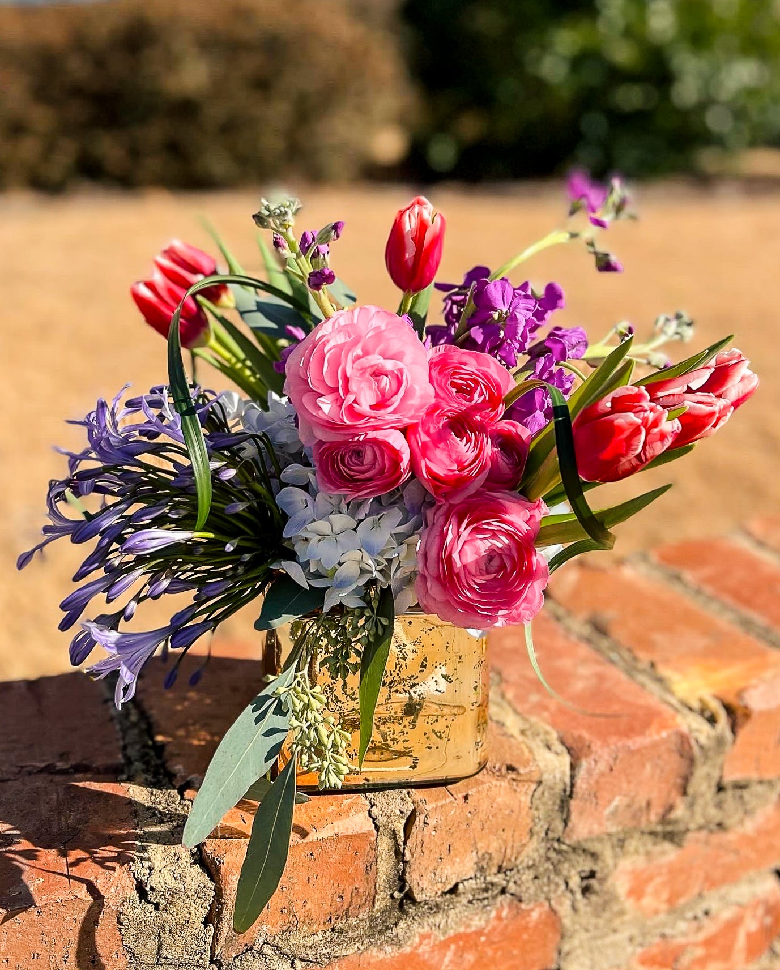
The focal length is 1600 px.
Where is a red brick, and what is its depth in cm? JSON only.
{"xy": [599, 746], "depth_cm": 96.3}
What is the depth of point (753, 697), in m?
1.041
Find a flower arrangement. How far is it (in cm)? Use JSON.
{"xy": [356, 475], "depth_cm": 77.9}
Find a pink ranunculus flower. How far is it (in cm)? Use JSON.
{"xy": [358, 376], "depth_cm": 76.1}
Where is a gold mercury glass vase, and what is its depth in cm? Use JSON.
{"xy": [409, 705], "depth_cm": 85.3}
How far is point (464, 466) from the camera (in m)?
0.776
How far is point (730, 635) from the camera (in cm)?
113.3
